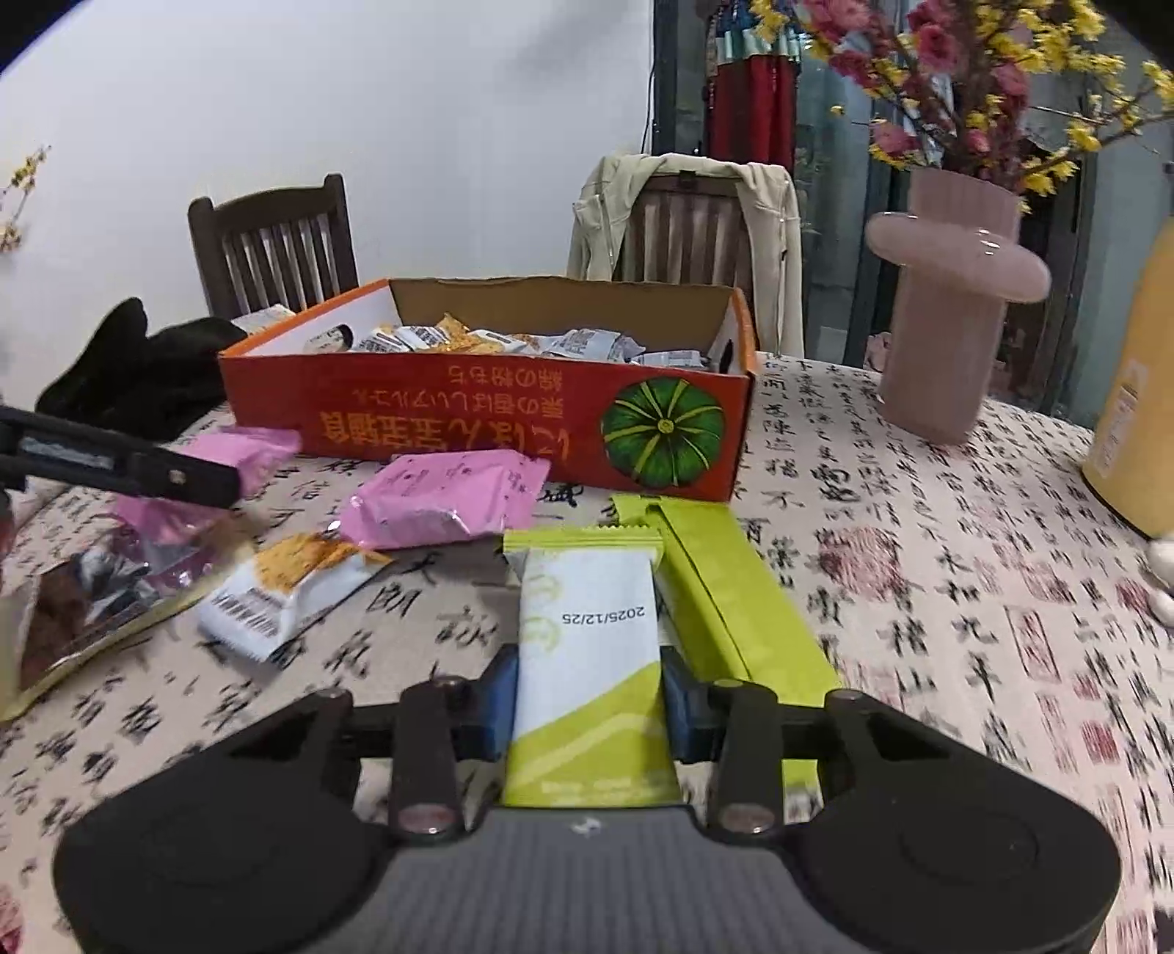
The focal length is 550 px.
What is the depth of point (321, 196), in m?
0.872
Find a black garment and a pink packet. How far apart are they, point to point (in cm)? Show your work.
Black garment: pixel (140, 385), depth ~ 35.4 cm
Pink packet: pixel (425, 498), depth ~ 21.7 cm
Gap in the image plane ~ 35.8 cm
Depth gap = 35.4 - 21.7 = 13.7 cm
Distance = sqrt(gap in the image plane**2 + depth gap**2) = sqrt(35.8**2 + 13.7**2) = 38.3 cm
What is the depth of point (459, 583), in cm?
21.7
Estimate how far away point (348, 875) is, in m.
0.043
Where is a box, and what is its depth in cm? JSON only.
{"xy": [609, 425], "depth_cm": 25.1}
